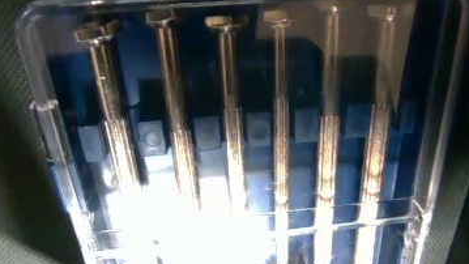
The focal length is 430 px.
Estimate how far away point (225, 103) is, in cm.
7.5
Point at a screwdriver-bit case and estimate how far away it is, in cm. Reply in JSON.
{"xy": [243, 106], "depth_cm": 7.6}
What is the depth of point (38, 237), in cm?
9.9
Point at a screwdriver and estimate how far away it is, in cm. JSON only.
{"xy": [386, 102], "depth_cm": 8.1}
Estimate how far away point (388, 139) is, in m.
0.085
